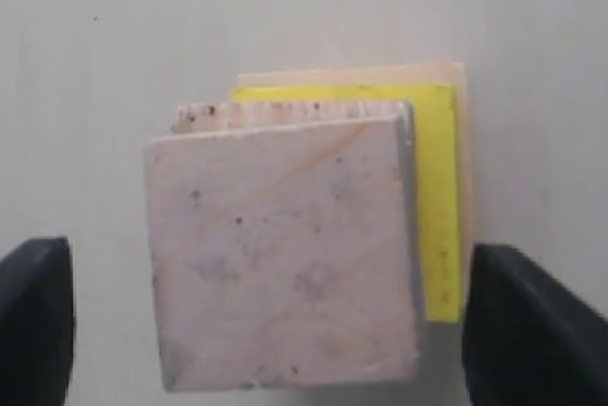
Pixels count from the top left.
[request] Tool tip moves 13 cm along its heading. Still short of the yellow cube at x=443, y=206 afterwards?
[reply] No
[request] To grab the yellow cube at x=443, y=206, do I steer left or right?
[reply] Right
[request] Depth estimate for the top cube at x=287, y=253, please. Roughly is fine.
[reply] 12 cm
